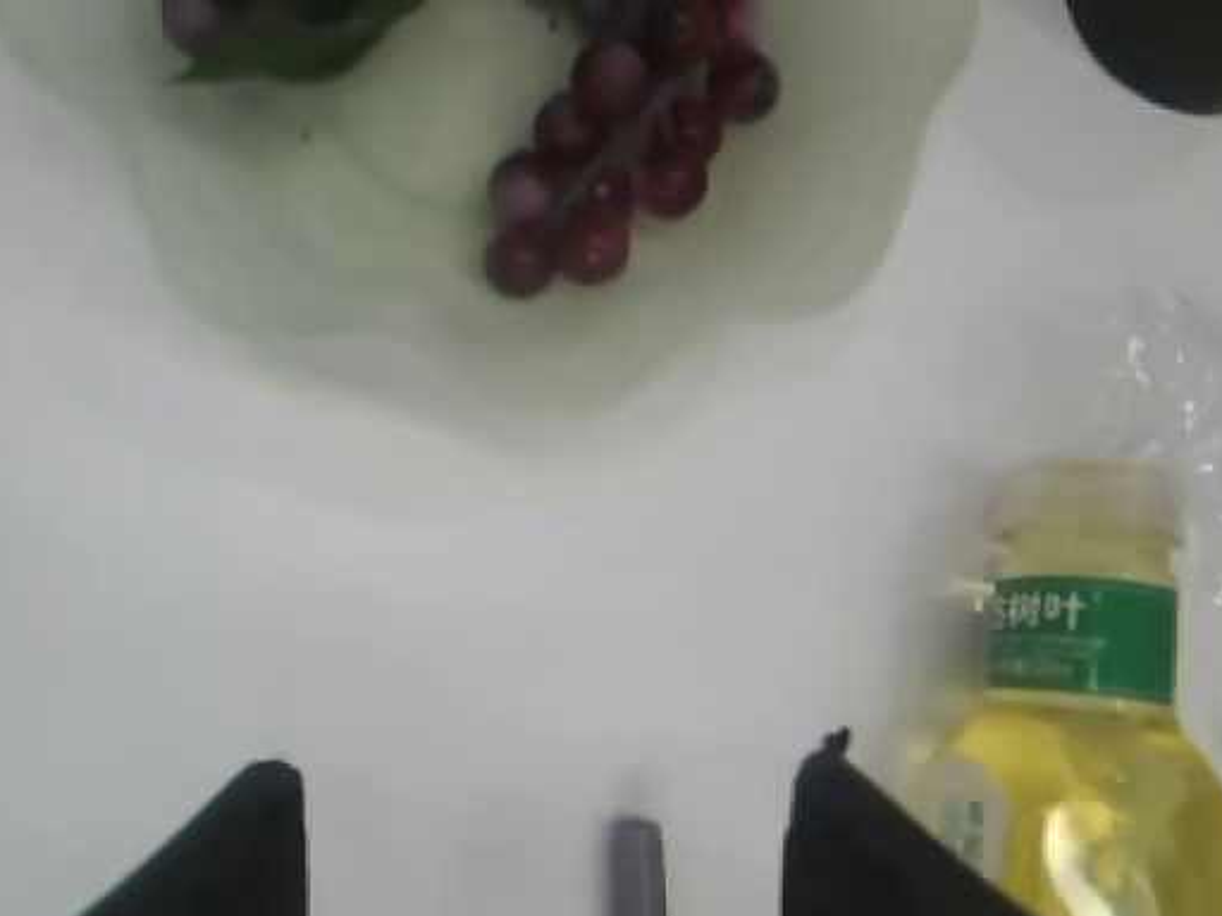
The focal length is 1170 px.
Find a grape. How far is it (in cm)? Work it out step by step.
Pixel: (612, 82)
Endpoints: (576, 92), (647, 69)
Size in pixels = sqrt((647 - 576)**2 + (92 - 69)**2) = 75 px
Real size ~ 1.8 cm
Distance from the camera = focal length * real size / size in pixels = 1170 * 1.8 / 75 = 28.1 cm
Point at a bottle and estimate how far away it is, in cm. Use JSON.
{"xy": [1075, 793], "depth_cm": 24.9}
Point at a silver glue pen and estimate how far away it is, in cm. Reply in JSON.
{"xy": [638, 893], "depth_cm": 27.4}
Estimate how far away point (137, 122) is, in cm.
29.3
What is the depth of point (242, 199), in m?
0.294
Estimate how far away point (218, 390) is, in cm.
28.7
